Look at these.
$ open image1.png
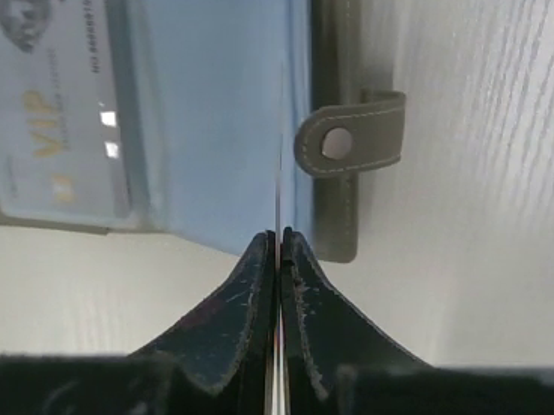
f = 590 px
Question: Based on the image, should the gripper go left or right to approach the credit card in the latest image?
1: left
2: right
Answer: 1: left

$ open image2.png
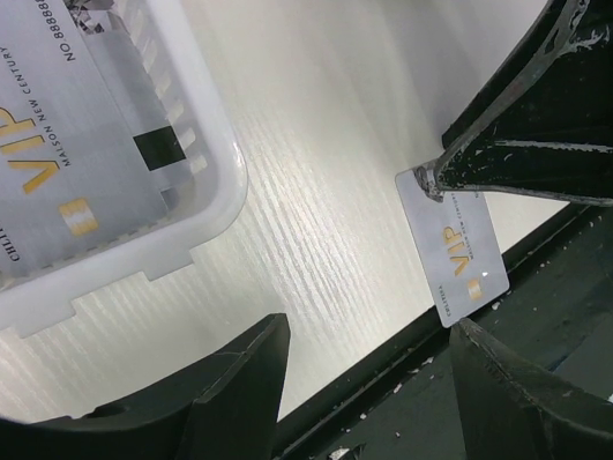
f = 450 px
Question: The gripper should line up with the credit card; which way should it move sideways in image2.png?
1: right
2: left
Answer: 1: right

